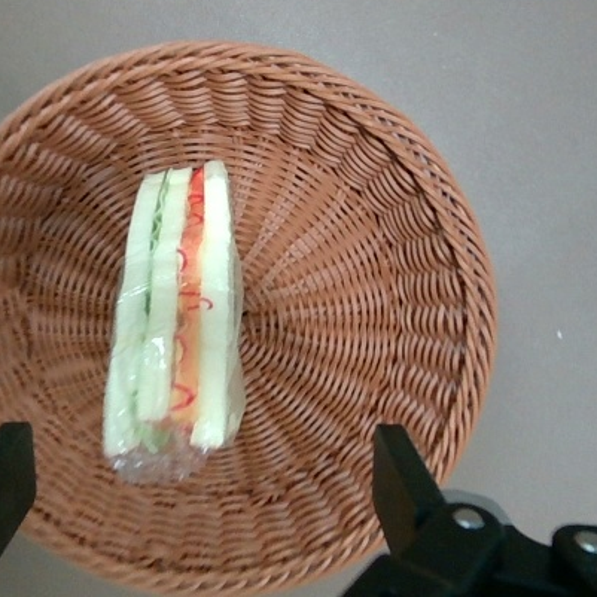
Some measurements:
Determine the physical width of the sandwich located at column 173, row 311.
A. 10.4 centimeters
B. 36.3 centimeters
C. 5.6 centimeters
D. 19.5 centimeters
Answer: C. 5.6 centimeters
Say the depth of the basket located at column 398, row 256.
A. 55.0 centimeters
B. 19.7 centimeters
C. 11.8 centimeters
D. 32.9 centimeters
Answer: D. 32.9 centimeters
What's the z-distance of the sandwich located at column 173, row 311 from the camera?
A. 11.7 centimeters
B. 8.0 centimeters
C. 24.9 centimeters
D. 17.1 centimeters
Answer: C. 24.9 centimeters
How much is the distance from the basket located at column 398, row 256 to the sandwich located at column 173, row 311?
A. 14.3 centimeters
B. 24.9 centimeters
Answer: A. 14.3 centimeters
